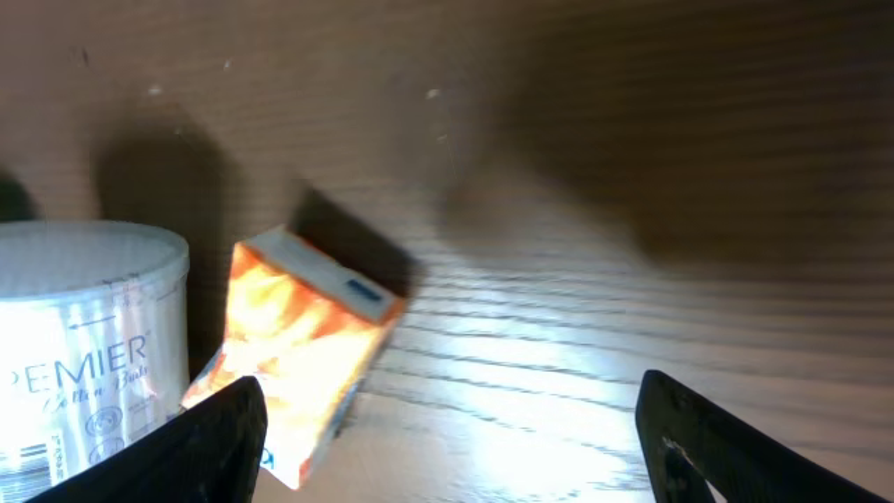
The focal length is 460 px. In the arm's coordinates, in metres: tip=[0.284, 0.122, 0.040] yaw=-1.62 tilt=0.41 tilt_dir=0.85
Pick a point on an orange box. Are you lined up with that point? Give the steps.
Orange box: pixel (312, 315)
Going straight down, the gripper lands at: (496, 331)
Gap right in the picture ~ -0.048 m
Gap up in the picture ~ 0.009 m
Picture right, in the arm's axes = (cos(yaw), sin(yaw)) = (cos(-1.62), sin(-1.62)) = (-0.049, -0.999)
Picture up, in the arm's axes = (-sin(yaw), cos(yaw)) = (0.999, -0.049)
Move = gap right * picture right + gap up * picture up = -0.048 * (-0.049, -0.999) + 0.009 * (0.999, -0.049) = (0.011, 0.048) m
Target = tip + move = (0.284, 0.122) + (0.011, 0.048) = (0.295, 0.170) m
Length of the move = sqrt(0.011**2 + 0.048**2) = 0.049 m
Lined up (within 0.02 m)? 0.049 >= 0.02, so no
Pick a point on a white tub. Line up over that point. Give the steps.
White tub: pixel (91, 273)
Going straight down, the gripper lands at: (496, 331)
Gap right in the picture ~ -0.115 m
Gap up in the picture ~ 0.019 m
Picture right, in the arm's axes = (cos(yaw), sin(yaw)) = (cos(-1.62), sin(-1.62)) = (-0.049, -0.999)
Picture up, in the arm's axes = (-sin(yaw), cos(yaw)) = (0.999, -0.049)
Move = gap right * picture right + gap up * picture up = -0.115 * (-0.049, -0.999) + 0.019 * (0.999, -0.049) = (0.025, 0.114) m
Target = tip + move = (0.284, 0.122) + (0.025, 0.114) = (0.309, 0.236) m
Length of the move = sqrt(0.025**2 + 0.114**2) = 0.117 m
Lined up before the move (within 0.02 m)? 0.117 >= 0.02, so no
